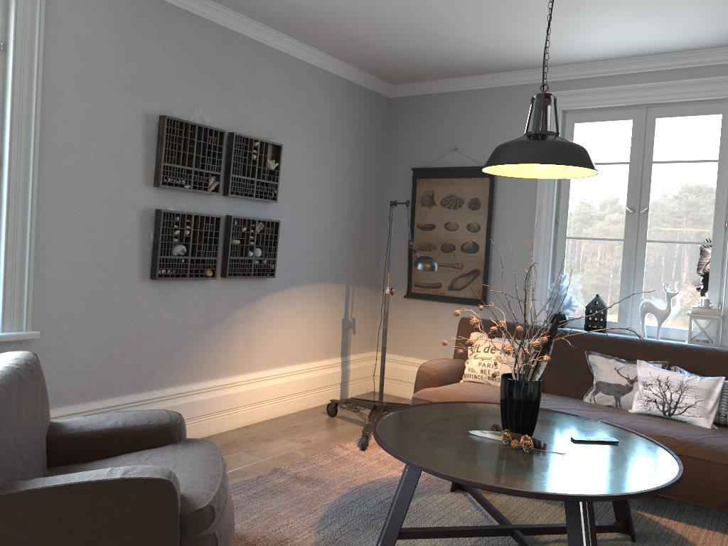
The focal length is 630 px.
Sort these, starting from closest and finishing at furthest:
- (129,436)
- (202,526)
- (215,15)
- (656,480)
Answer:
(202,526), (656,480), (129,436), (215,15)

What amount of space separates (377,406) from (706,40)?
3209 millimetres

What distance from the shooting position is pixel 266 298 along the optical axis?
455 cm

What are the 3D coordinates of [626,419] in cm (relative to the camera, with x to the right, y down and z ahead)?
(143, 82, 343)

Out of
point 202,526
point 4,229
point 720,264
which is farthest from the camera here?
point 720,264

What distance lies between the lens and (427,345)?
5.44 metres

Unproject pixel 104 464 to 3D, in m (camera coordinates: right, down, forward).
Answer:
(-0.99, 0.75, 2.41)

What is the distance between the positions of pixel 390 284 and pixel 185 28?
2.78 metres

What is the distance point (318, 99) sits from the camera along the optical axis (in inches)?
191

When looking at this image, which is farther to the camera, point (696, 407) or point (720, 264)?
point (720, 264)

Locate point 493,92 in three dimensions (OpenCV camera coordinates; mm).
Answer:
(1046, -1428, 5112)

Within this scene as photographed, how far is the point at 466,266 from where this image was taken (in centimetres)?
519

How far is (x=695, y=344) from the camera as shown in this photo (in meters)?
4.10

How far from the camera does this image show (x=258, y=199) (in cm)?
432

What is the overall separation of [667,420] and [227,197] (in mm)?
2976

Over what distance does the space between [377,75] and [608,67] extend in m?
1.82

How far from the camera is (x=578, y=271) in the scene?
15.6 ft

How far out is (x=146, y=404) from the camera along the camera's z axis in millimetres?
3730

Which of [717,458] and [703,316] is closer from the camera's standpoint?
[717,458]

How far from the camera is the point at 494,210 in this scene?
5.10m

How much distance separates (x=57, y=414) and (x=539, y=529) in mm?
2459

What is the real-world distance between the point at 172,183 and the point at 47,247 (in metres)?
0.82

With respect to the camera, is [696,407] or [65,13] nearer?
[65,13]
